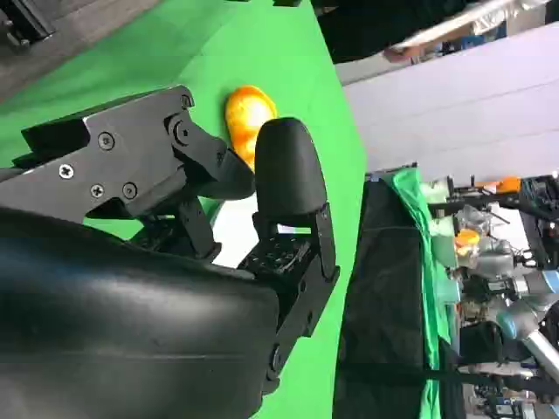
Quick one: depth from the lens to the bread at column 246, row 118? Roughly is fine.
37 cm

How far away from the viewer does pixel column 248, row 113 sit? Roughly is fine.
38 cm

